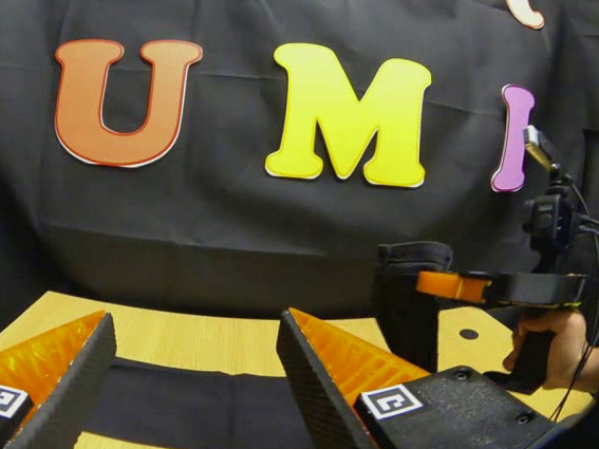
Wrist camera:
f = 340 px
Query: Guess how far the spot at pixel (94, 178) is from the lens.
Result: approx. 54.1 cm
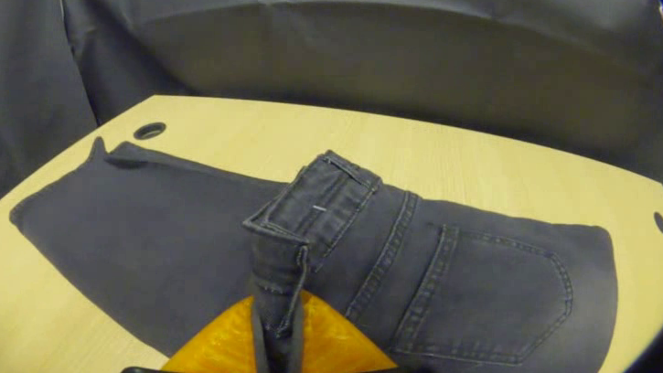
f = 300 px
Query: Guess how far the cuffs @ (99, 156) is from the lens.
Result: approx. 32.5 cm
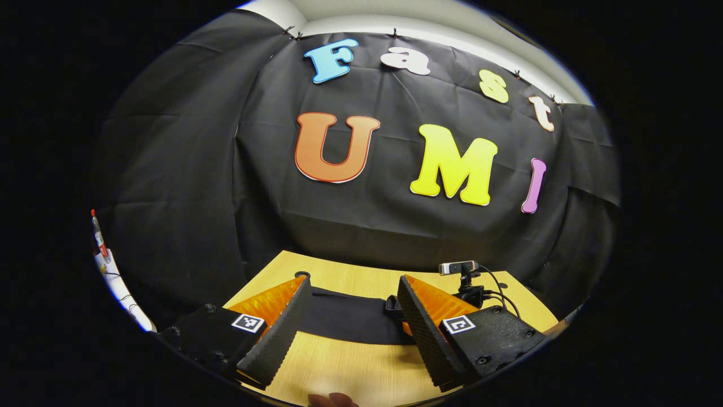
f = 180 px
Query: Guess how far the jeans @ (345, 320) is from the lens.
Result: approx. 32.4 cm
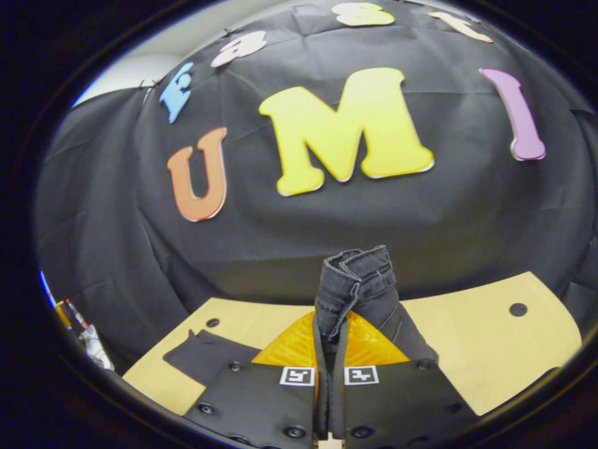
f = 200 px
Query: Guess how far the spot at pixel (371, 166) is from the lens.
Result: approx. 38.4 cm
